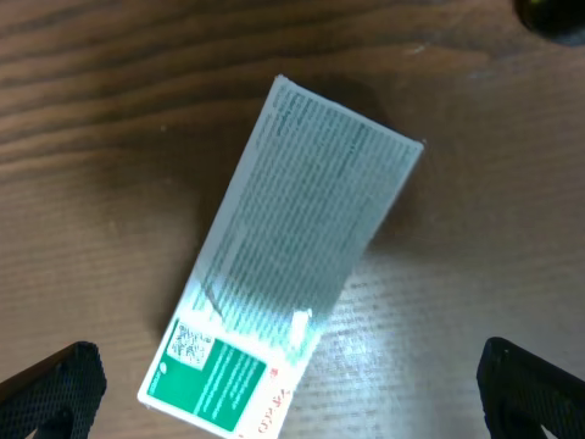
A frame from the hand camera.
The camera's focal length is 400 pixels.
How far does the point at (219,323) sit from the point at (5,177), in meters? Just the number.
0.114
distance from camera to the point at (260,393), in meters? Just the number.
0.135
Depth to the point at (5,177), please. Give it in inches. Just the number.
6.3
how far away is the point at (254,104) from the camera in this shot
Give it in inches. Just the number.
5.9
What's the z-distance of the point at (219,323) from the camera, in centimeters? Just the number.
13.0
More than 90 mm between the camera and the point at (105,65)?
Yes.
